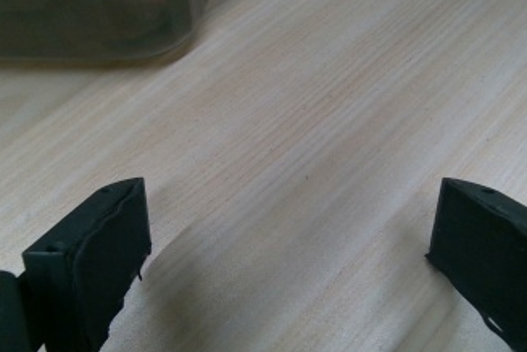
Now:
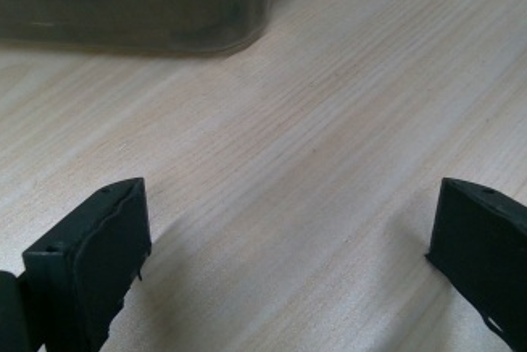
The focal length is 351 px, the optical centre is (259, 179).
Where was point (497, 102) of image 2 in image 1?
[498, 120]
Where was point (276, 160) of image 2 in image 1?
[268, 188]
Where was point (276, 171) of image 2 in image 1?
[268, 200]
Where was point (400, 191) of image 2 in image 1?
[396, 218]
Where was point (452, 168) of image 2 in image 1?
hidden
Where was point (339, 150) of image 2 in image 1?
[333, 176]
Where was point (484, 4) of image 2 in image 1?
[483, 15]
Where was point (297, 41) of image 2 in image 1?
[290, 62]
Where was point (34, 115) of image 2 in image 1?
[29, 147]
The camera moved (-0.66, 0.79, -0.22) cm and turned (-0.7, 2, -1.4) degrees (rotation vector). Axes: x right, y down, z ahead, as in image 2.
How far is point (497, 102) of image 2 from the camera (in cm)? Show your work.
Same point in image 1: (498, 120)
Lens distortion: small
Without the rotation = (498, 120) rotated by (0.7, -2, 1.4) degrees = (482, 123)
Shift in y = 123 − 102 = 21 px
Pixels from centre = 123 − 179 = -56 px
Depth = (focal length × move down − pixels from centre × move ahead) / shift = (351 × 0.79 − (-56) × (-0.22)) / 21 = (277.29 − 12.32) / 21 = 264.97 / 21 = 12.6 cm
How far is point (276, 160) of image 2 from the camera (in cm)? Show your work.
Same point in image 1: (268, 188)
Lens distortion: small
Without the rotation = (268, 188) rotated by (0.7, -2, 1.4) degrees = (256, 184)
Shift in y = 184 − 160 = 24 px
Pixels from centre = 184 − 179 = 5 px
Depth = (focal length × move down − pixels from centre × move ahead) / shift = (351 × 0.79 − 5 × (-0.22)) / 24 = (277.29 − (-1.1)) / 24 = 278.39 / 24 = 11.6 cm
